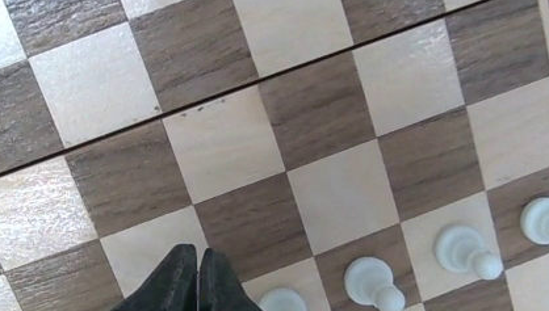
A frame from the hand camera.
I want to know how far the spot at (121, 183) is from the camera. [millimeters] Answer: 167
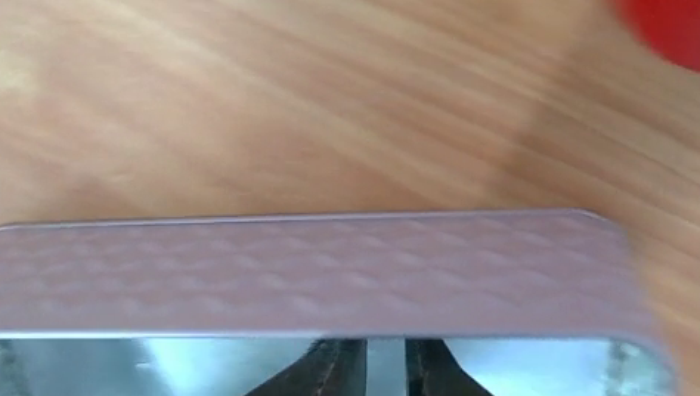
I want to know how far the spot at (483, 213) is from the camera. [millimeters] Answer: 150
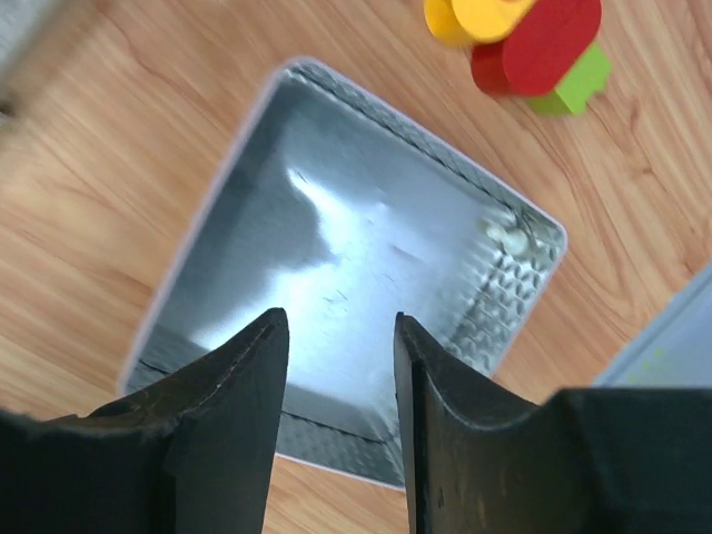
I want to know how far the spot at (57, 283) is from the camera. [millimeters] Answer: 232
